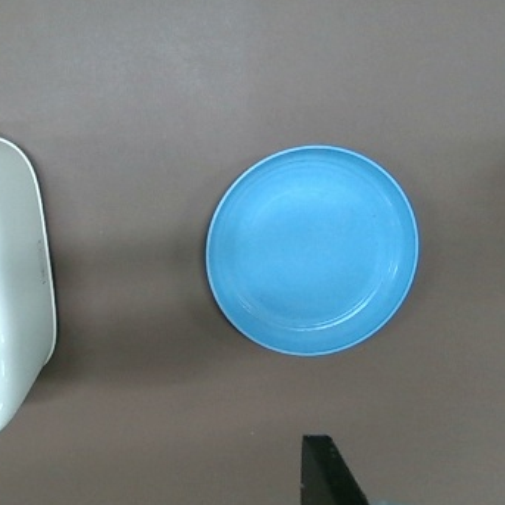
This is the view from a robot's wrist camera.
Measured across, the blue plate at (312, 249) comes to 19.9 centimeters.
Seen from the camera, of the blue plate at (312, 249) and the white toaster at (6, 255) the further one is the blue plate.
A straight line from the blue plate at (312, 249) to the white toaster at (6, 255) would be 29.0 centimeters long.
